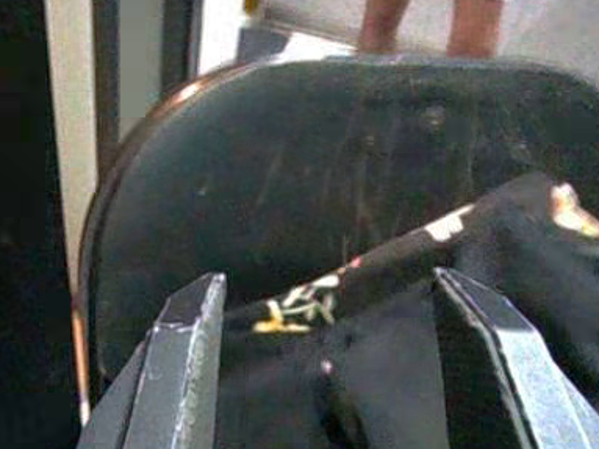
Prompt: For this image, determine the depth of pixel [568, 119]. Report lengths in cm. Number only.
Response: 45.5

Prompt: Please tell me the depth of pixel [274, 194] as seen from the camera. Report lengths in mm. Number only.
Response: 388

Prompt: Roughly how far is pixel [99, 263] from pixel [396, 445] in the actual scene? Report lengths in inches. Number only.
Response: 8.5

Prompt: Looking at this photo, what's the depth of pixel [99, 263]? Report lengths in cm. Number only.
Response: 34.7

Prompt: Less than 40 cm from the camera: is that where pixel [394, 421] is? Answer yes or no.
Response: yes

